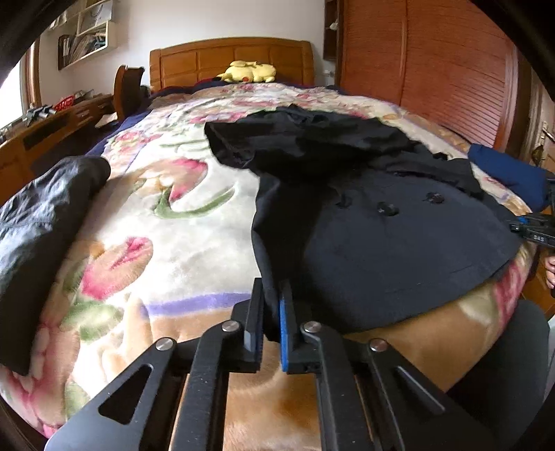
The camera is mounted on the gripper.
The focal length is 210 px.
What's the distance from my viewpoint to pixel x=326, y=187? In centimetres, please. Approximately 22.9 centimetres
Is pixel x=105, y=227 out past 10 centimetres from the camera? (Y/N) Y
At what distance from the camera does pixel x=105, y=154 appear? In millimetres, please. Approximately 421 millimetres
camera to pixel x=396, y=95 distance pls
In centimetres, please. Approximately 91.6 centimetres
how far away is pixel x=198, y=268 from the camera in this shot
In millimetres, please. Approximately 155 millimetres
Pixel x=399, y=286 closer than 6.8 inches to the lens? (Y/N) Y
